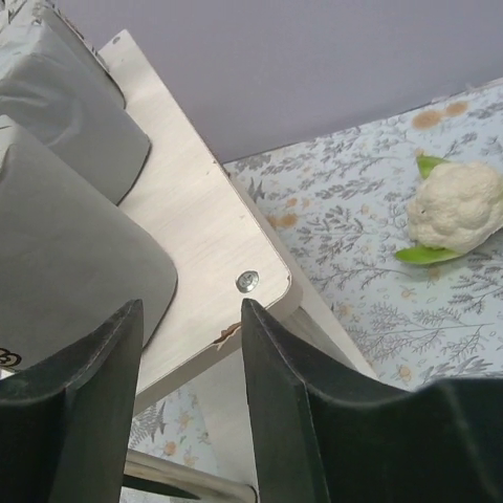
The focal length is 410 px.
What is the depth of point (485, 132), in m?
0.558
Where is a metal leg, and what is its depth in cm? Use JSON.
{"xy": [147, 471], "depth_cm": 29.6}
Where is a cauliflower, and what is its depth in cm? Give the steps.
Pixel: (463, 203)
Edges: (460, 163), (460, 254)
Span in the image = 254 - 163 = 91 px
True span: about 10.1 cm
Distance = focal length * true span / span in the image = 410 * 10.1 / 91 = 45.5 cm
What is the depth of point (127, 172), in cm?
30.1
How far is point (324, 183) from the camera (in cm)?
67.2
